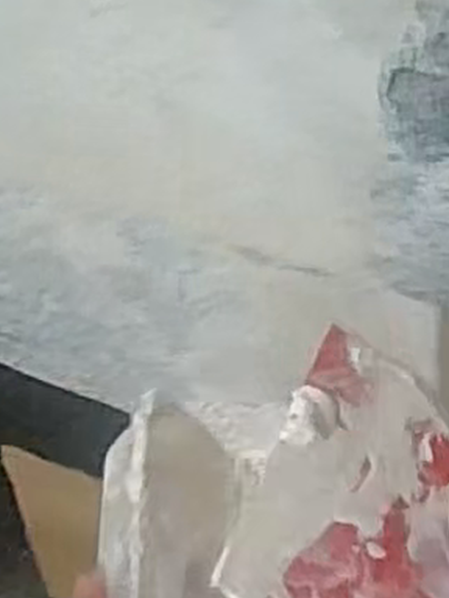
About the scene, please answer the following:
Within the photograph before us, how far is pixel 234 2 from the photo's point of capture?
1.926ft

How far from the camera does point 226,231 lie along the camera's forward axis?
0.735 metres

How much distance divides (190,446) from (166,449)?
0.53 inches

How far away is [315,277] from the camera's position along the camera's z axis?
72.0 cm

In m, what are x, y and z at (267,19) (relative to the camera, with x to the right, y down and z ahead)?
(0.024, -0.166, 0.582)

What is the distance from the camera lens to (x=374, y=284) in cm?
70.3

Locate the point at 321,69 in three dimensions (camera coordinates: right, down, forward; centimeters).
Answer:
(5.7, -13.7, 58.6)

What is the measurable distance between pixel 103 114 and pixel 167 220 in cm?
9.4

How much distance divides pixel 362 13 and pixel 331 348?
0.664 ft

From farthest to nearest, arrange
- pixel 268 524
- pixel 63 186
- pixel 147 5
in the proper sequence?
pixel 63 186 > pixel 147 5 > pixel 268 524

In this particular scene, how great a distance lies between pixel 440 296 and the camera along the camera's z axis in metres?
0.678

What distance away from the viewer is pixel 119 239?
80.4 cm

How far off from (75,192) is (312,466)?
1.414 feet

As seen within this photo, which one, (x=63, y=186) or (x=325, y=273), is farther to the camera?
(x=63, y=186)

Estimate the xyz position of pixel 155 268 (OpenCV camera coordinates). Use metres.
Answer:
(-0.054, -0.025, 0.801)

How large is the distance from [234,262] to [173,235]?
0.060 meters

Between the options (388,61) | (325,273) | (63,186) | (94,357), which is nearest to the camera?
(388,61)

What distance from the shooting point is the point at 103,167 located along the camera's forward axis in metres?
0.761

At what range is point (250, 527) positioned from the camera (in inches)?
15.74

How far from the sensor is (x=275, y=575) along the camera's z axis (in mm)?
393

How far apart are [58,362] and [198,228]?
9.73 inches
